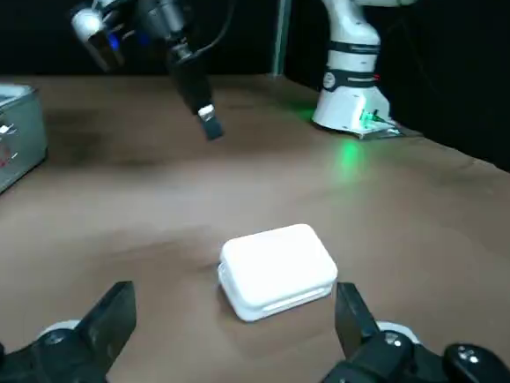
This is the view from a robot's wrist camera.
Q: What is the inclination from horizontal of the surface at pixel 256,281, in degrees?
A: 23
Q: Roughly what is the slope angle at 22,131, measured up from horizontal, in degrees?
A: 89
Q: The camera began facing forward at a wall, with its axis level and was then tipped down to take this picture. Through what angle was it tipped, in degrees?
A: 29
